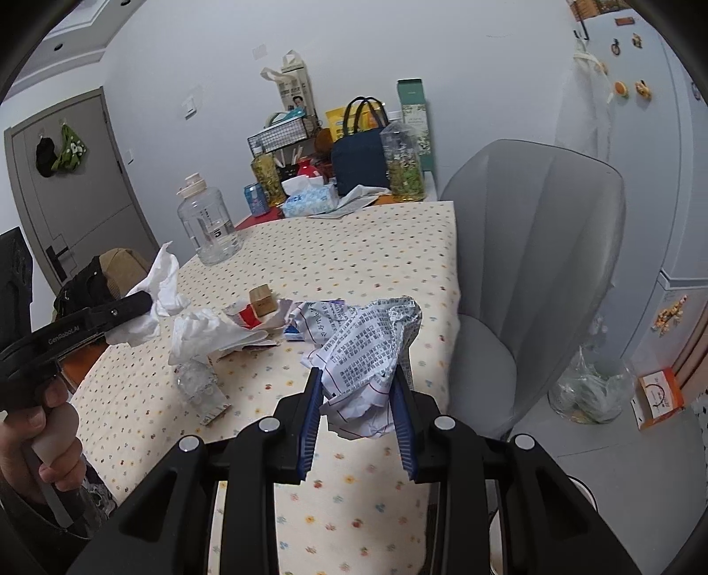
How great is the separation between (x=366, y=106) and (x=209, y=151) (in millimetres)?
872

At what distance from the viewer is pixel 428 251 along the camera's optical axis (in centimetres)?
42.5

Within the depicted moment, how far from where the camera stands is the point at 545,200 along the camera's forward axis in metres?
0.41

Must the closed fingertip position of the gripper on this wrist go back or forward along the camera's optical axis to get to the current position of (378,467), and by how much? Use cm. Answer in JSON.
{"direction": "forward", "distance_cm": 5.8}

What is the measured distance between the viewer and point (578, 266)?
315mm

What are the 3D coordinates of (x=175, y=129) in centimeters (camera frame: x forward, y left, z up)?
(100.6, 96.7, 94.4)

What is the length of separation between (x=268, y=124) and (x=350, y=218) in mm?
679

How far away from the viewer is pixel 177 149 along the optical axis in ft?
3.56

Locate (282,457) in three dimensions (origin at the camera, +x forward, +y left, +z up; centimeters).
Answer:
(6.6, 2.0, -4.3)

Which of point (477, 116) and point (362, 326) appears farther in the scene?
point (477, 116)

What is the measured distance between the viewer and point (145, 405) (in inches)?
11.12

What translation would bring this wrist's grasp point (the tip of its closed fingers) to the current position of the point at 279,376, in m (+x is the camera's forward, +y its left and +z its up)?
(0.159, 0.084, -0.044)

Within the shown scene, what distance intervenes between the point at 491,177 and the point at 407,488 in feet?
2.03

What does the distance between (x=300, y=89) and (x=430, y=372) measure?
3.383 feet

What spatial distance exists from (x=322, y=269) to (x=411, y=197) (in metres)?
0.33

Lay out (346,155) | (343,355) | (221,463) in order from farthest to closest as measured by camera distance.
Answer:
(346,155)
(343,355)
(221,463)

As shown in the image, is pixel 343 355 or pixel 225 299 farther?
pixel 225 299

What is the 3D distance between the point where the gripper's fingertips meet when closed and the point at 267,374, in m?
0.20

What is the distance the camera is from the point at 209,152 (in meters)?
1.07

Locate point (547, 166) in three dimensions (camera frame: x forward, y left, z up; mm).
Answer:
(393, -391, 277)

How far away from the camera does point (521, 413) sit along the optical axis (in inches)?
17.36

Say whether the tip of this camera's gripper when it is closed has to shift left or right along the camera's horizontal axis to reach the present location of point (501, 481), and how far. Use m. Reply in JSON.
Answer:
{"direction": "right", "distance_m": 0.043}

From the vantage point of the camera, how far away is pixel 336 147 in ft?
2.23

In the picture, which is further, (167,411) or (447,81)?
(447,81)

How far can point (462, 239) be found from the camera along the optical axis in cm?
61.6

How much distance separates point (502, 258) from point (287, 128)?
83.8 centimetres

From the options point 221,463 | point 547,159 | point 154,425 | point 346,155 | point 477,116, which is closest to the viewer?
point 221,463
